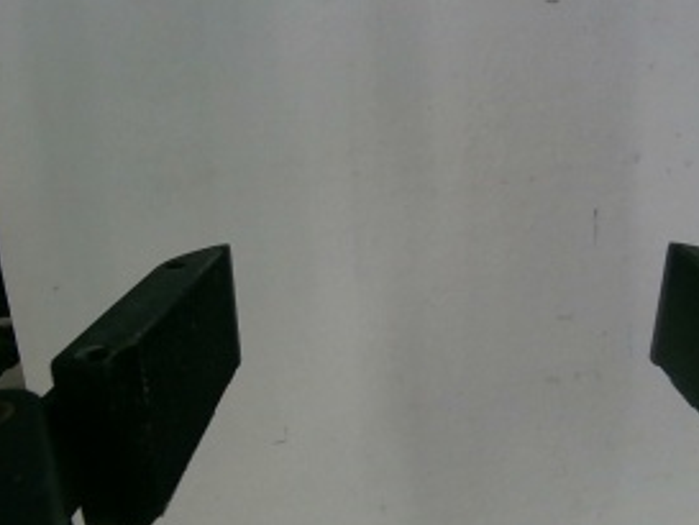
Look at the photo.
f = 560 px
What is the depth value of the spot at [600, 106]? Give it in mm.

approximately 210mm

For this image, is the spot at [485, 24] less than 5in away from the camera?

no

